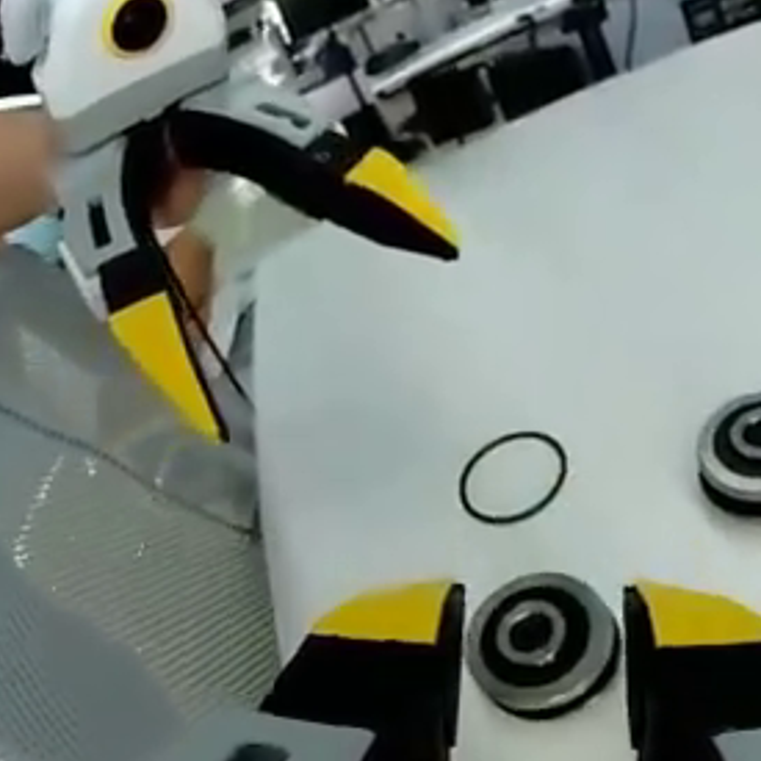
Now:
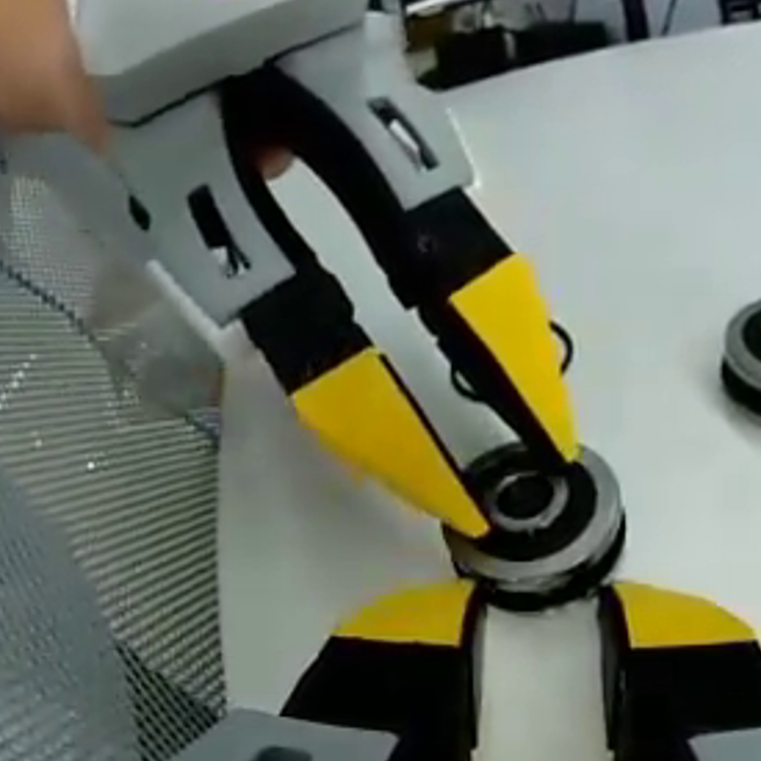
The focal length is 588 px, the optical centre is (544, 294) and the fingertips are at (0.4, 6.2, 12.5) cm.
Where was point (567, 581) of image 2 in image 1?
[572, 701]
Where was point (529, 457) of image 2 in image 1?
[533, 592]
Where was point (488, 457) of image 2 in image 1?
[500, 594]
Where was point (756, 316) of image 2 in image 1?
[725, 423]
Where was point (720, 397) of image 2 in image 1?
[703, 495]
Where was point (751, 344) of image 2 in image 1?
[721, 454]
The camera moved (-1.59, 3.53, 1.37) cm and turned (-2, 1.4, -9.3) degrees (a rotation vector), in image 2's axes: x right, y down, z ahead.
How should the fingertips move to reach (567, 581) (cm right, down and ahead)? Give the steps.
In image 1: (572, 701)
Lens distortion: too large to triangulate
Depth by eye: about 11.2 cm
Right of the camera: about 0.5 cm
Down from the camera: about 6.0 cm
From the fingertips = (right, down, depth) - fingertips = (0.5, 6.0, 11.2) - (0.4, 6.2, 12.5) = (0.1, -0.2, -1.3) cm
Between the fingers? yes
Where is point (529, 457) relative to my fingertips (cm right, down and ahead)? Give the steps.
In image 1: (533, 592)
Lens distortion: too large to triangulate
Depth by eye: about 13.4 cm
Right of the camera = (x - centre x) * depth / focal length = (529 - 544) * 13.4 / 588 = -0.3 cm
Down from the camera = (y - centre y) * depth / focal length = (457 - 294) * 13.4 / 588 = 3.7 cm
From the fingertips = (right, down, depth) - fingertips = (-0.3, 3.7, 13.4) - (0.4, 6.2, 12.5) = (-0.7, -2.5, 0.9) cm
Between the fingers? no
